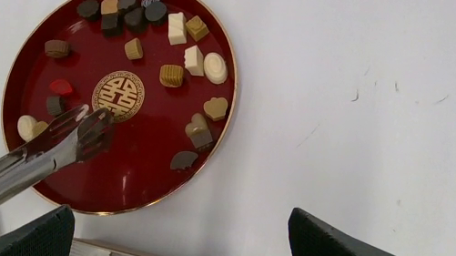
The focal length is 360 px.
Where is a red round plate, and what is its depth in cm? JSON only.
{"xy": [131, 177], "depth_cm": 41.9}
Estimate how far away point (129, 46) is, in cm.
44.9
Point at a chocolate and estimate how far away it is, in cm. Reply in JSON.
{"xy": [88, 9], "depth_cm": 47.7}
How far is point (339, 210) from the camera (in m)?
0.37
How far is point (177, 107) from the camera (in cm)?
42.8
